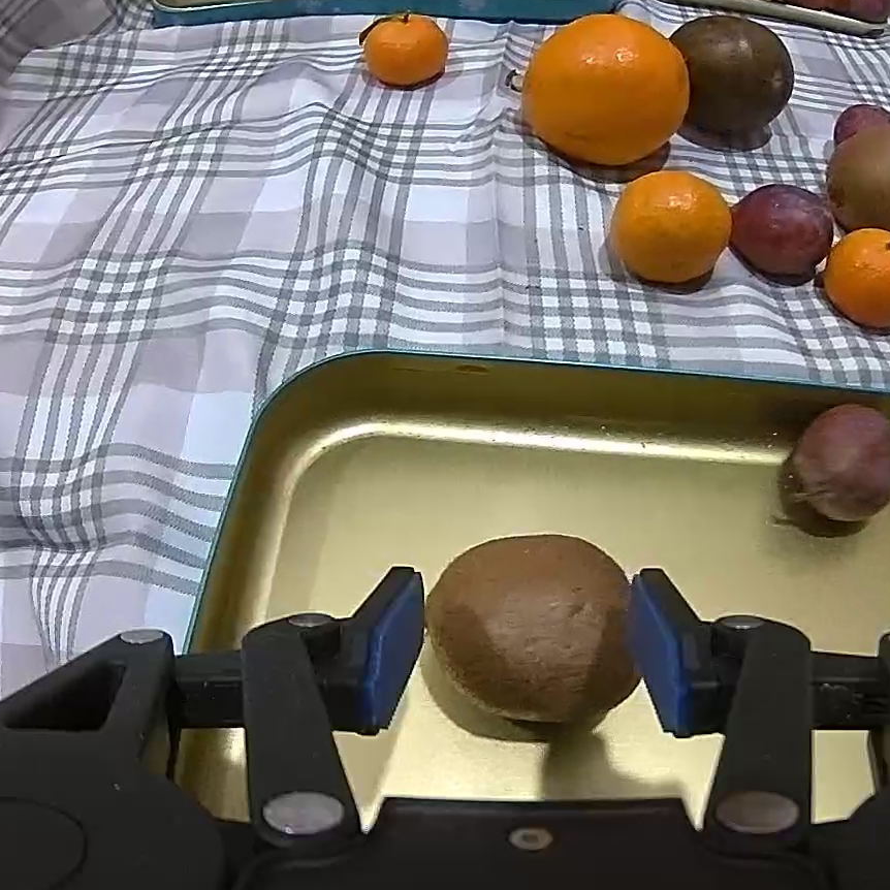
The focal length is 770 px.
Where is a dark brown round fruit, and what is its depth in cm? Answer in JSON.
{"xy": [526, 616], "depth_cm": 17.7}
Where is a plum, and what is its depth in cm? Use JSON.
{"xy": [784, 225], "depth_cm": 28.2}
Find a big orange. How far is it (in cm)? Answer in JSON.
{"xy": [606, 85], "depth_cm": 30.1}
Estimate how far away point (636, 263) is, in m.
0.28
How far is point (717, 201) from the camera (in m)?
0.27
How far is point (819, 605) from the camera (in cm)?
23.6
